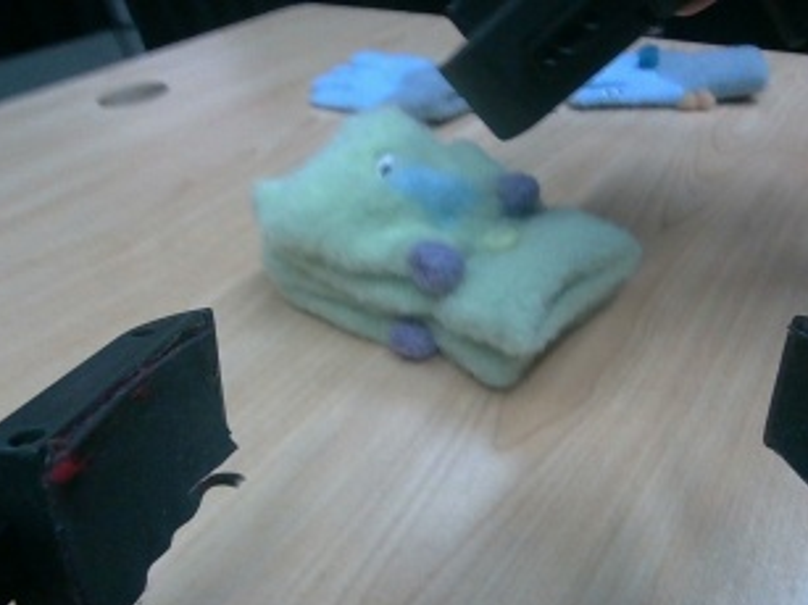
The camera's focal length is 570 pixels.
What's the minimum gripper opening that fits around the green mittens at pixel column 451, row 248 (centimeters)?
approximately 7.1 cm
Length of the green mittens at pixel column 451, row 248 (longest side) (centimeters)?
approximately 10.4 cm
